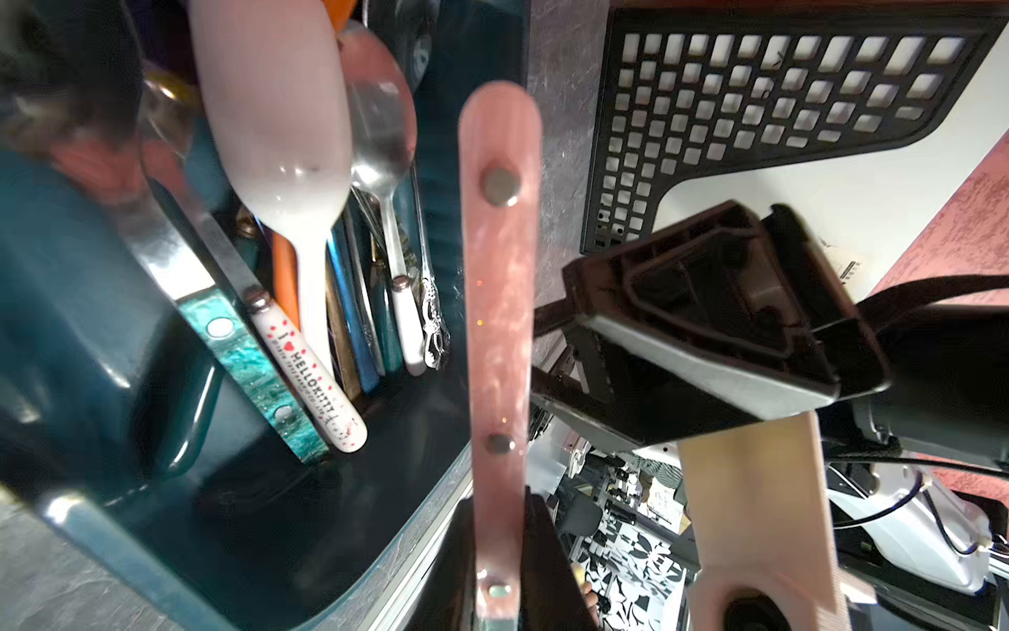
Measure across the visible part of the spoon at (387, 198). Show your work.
Physical size ≈ 15.1 cm
Edge pixels: (372, 34), (404, 363)
Apparent size = √((404 - 372)² + (363 - 34)²) = 331 px
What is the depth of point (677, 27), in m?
0.327
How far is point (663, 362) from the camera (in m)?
0.091
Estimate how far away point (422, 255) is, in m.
0.184
